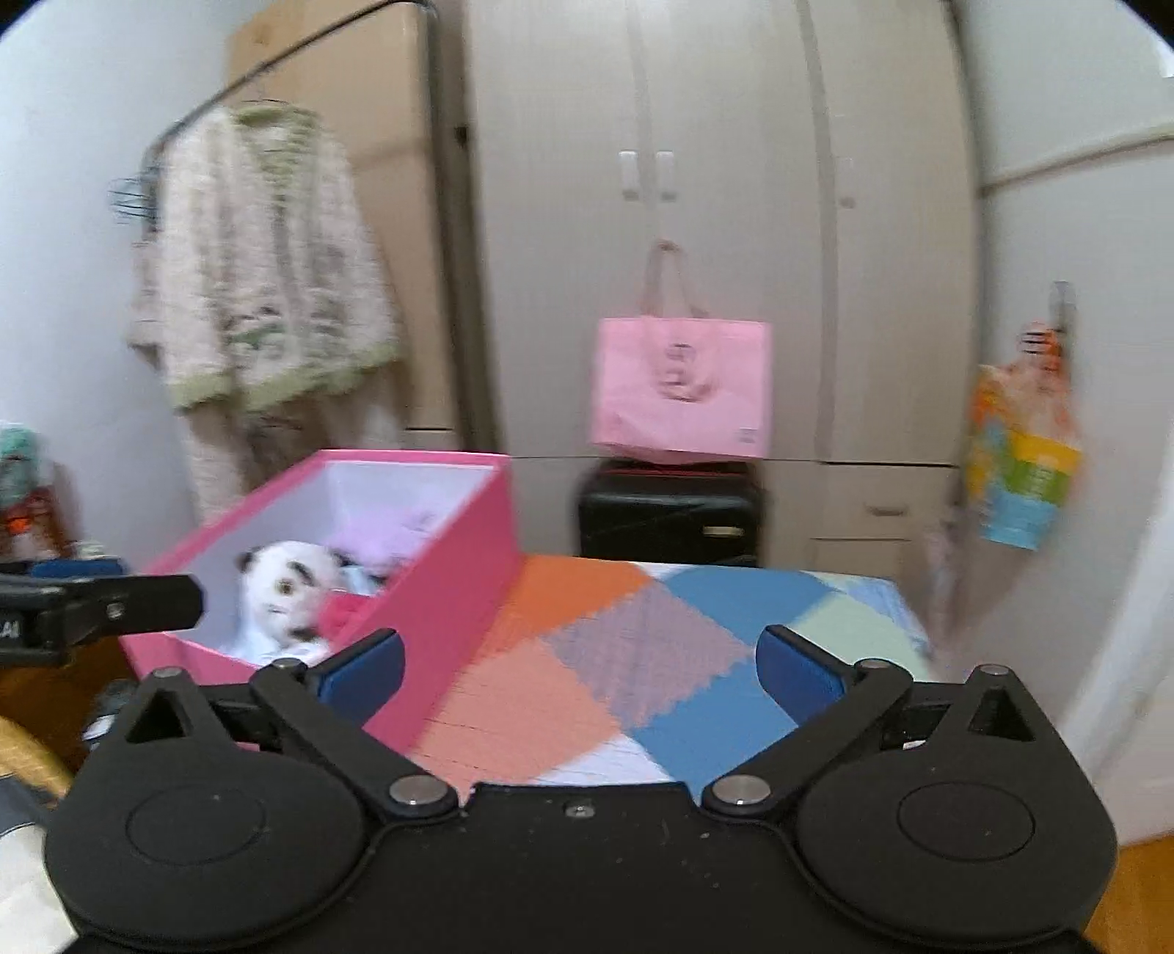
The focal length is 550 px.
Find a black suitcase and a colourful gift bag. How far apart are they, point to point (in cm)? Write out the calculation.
Black suitcase: at (637, 511), depth ~ 97.0 cm
Colourful gift bag: at (682, 389), depth ~ 96.7 cm
Difference in the image plane ~ 23.7 cm
Depth difference = 97.0 - 96.7 = 0.3 cm
Distance = sqrt(difference in the image plane**2 + depth difference**2) = sqrt(23.7**2 + 0.3**2) = 23.7 cm
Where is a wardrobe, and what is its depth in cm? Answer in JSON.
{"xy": [792, 140], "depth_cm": 82.3}
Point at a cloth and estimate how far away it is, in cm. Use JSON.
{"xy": [275, 323], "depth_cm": 90.4}
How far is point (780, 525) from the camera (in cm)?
117.6
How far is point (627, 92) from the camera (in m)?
0.84
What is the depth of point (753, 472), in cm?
103.9
